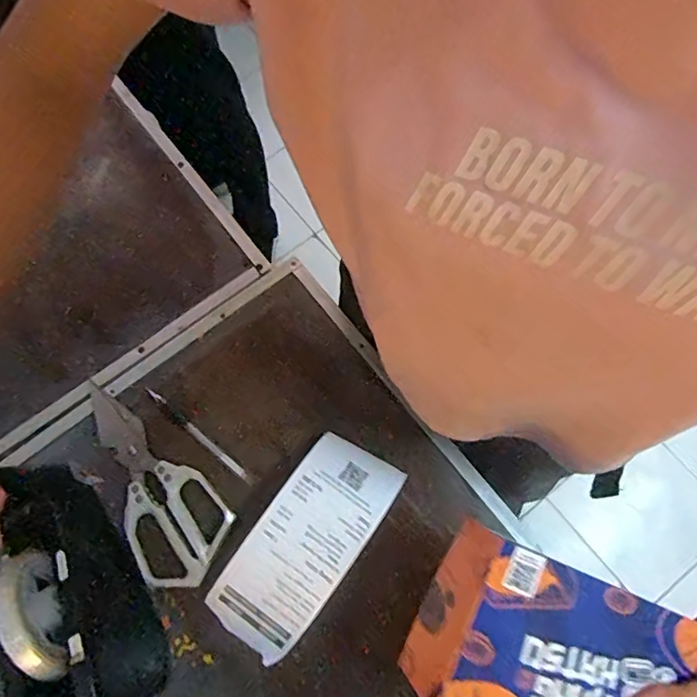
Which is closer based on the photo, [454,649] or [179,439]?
[454,649]

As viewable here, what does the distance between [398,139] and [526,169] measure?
50 mm

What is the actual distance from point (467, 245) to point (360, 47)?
0.085 m

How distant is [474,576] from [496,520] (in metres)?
0.133

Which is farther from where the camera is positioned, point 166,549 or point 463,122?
point 166,549

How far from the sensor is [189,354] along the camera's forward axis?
510mm

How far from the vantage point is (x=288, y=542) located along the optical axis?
0.420 metres

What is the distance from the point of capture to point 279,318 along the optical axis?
1.701ft

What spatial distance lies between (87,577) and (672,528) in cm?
46.7

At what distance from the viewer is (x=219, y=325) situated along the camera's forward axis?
52.0cm

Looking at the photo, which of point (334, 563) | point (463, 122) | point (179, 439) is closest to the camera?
point (463, 122)

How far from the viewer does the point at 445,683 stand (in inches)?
12.24

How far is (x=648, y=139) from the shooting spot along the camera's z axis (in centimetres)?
17.3

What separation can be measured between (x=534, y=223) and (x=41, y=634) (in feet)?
1.354

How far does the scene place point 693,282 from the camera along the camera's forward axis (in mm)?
186

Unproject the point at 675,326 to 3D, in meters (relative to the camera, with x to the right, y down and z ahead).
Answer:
(0.124, -0.008, 0.200)

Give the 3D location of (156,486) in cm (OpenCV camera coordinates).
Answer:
(-16.8, 12.1, 46.3)

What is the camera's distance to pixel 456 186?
0.678 ft

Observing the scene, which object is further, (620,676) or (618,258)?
(620,676)

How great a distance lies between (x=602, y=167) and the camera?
18.2cm

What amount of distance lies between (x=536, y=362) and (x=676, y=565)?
0.261m

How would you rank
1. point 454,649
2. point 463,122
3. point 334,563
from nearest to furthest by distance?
point 463,122 → point 454,649 → point 334,563

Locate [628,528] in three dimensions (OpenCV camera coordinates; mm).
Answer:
(233, 150, 439)
